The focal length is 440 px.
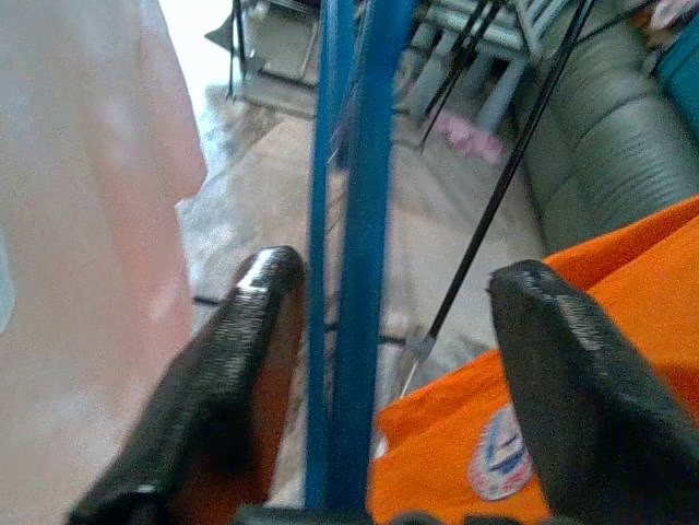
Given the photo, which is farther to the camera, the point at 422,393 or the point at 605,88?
the point at 605,88

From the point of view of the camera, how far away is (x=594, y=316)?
7.2 centimetres

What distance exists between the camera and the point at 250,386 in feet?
0.20

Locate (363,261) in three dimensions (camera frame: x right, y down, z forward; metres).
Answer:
(0.003, 0.001, 0.088)

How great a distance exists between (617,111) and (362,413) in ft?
3.36

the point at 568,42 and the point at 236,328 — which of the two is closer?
the point at 236,328

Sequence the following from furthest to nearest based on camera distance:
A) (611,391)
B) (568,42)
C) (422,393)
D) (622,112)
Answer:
1. (622,112)
2. (568,42)
3. (422,393)
4. (611,391)

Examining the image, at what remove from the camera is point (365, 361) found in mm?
79

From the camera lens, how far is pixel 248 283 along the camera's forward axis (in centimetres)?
8.0

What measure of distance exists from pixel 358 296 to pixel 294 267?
0.052 feet

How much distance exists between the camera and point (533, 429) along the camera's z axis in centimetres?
8.0

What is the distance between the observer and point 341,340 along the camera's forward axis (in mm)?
82

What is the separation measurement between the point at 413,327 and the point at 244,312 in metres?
0.88

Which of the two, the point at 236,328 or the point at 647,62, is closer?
the point at 236,328

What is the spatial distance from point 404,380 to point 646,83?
2.453 ft

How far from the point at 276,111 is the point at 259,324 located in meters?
1.21

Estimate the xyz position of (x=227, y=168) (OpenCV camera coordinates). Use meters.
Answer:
(-0.277, -0.205, 1.041)

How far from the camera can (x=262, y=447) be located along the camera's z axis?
6.9 cm

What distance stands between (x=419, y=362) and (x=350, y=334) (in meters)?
0.84

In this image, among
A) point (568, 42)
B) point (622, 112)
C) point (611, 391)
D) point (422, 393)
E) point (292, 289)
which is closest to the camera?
point (611, 391)

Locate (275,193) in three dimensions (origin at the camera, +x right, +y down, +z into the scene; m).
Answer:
(-0.165, -0.148, 1.036)

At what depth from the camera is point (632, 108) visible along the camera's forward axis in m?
0.86

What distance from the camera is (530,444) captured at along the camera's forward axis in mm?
82
